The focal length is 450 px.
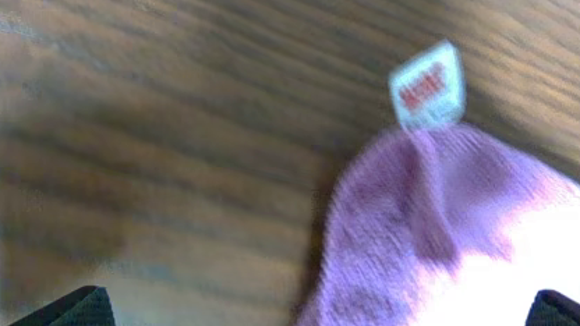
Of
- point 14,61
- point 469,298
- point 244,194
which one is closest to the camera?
point 14,61

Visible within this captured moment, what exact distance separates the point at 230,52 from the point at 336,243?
0.061 metres

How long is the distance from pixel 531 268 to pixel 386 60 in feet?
0.317

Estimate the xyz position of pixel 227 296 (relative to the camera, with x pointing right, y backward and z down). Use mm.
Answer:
(-17, -127, 37)

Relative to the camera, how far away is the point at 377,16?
0.138m

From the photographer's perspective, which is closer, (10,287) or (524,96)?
(10,287)

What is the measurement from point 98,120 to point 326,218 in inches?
2.68

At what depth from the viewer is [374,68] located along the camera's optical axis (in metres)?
0.139

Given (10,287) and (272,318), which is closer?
(10,287)

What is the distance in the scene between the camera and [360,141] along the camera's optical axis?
139 mm

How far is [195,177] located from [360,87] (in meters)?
0.056

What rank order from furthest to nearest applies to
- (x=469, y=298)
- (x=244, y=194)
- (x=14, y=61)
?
(x=469, y=298) > (x=244, y=194) > (x=14, y=61)

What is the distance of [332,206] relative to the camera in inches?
5.33

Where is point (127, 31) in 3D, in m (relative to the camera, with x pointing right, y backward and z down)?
(-0.040, -0.113, -0.033)

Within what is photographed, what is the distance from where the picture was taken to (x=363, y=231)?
5.28 inches

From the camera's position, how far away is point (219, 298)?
0.414 ft

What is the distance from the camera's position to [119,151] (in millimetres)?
114

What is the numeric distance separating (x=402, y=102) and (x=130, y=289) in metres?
0.095

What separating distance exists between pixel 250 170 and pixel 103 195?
0.123ft

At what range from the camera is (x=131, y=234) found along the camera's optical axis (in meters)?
0.117

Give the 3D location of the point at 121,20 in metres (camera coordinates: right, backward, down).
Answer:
(-0.041, -0.112, -0.035)

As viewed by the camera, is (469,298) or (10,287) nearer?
(10,287)

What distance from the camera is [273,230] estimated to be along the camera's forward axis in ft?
0.429
